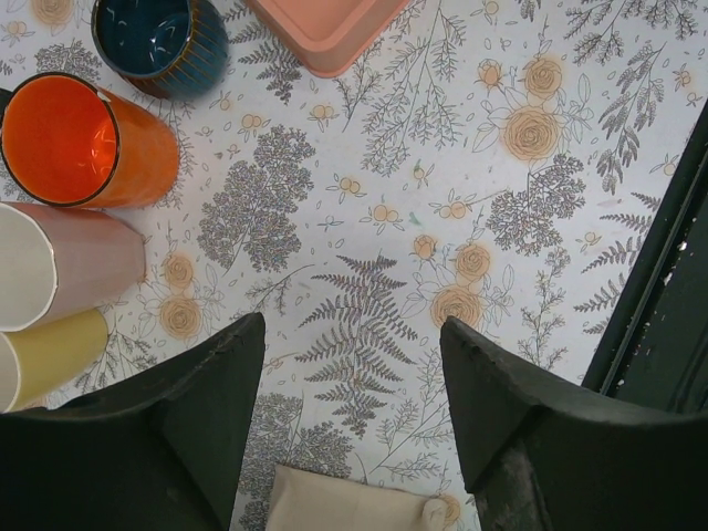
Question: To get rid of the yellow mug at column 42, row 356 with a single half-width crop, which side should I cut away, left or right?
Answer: left

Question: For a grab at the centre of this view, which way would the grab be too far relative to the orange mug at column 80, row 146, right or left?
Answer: right

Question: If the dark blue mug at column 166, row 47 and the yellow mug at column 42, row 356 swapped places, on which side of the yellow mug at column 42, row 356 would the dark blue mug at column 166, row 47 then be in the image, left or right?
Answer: left

